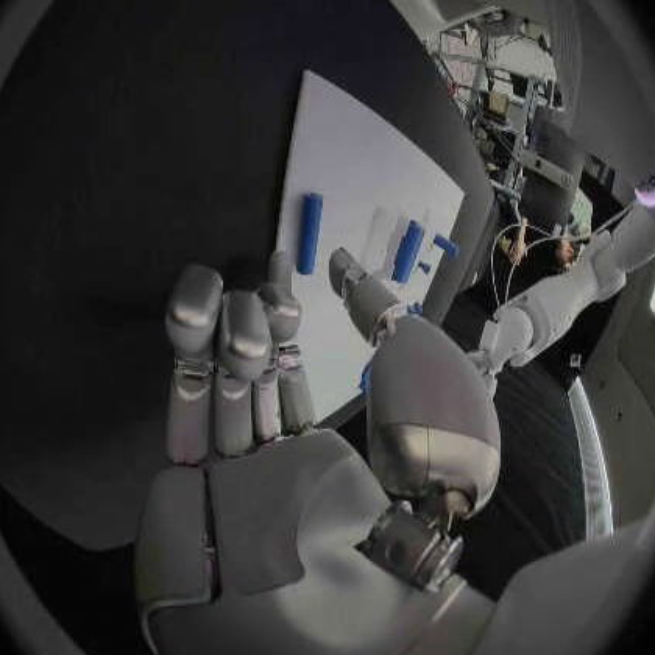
Of the two, the spot at pixel (220, 247) and the spot at pixel (426, 247), the farther is the spot at pixel (426, 247).
Of the two, the spot at pixel (329, 120) and the spot at pixel (479, 162), the farther is the spot at pixel (479, 162).
Taking depth into account, the spot at pixel (329, 120) and the spot at pixel (220, 247) are 11 centimeters apart.
The camera's distance to the spot at pixel (370, 99) comes out to 13 centimeters.
A straight line from the spot at pixel (370, 99) to the spot at pixel (331, 113) would be 4 centimeters long.
